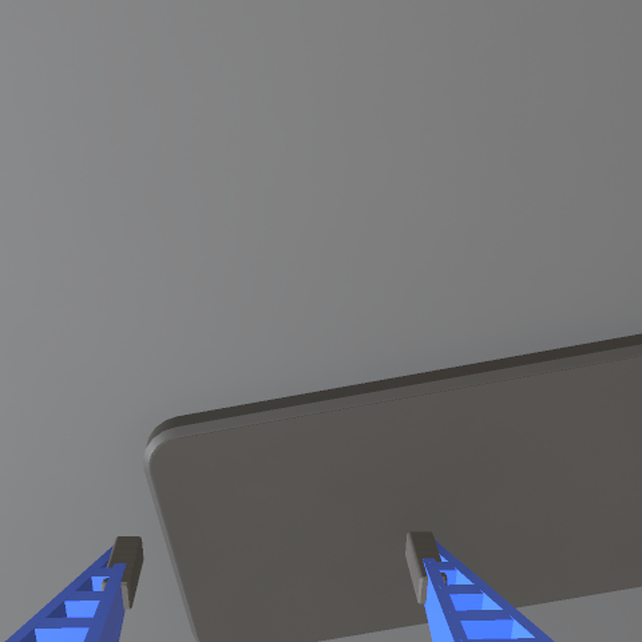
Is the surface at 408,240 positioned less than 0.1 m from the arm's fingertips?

yes

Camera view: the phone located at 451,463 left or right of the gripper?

right

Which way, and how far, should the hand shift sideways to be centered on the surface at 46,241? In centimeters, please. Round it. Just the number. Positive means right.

-5

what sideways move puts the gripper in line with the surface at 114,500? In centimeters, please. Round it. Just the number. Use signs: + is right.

-4

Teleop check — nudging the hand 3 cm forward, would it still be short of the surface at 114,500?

no

